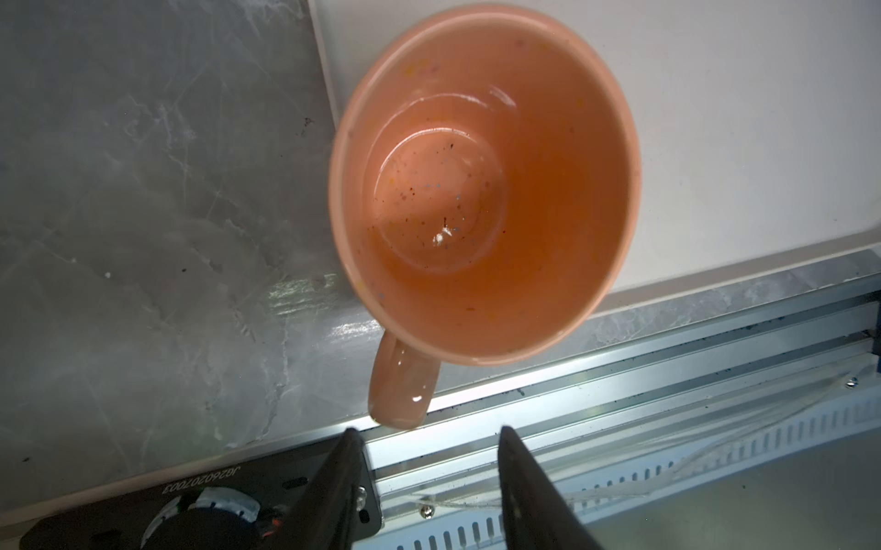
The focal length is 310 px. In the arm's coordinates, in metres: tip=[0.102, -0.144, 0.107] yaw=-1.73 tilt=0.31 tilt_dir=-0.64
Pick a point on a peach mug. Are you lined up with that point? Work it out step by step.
Peach mug: pixel (484, 159)
Where the gripper would land: (421, 420)
Gap right in the image ≈ 0.042 m
Gap up in the image ≈ 0.090 m
Image right, in the arm's axes = (cos(yaw), sin(yaw)) = (cos(-1.73), sin(-1.73)) = (-0.159, -0.987)
Image up, in the arm's axes = (-sin(yaw), cos(yaw)) = (0.987, -0.159)
Move = gap right · image right + gap up · image up = 0.042 · (-0.159, -0.987) + 0.090 · (0.987, -0.159) = (0.082, -0.056) m
Target = tip + move = (0.102, -0.144) + (0.082, -0.056) = (0.184, -0.200) m
Distance to move = √(0.082² + (-0.056)²) = 0.099 m
Lined up (within 0.02 m)? 0.099 ≥ 0.02, so no
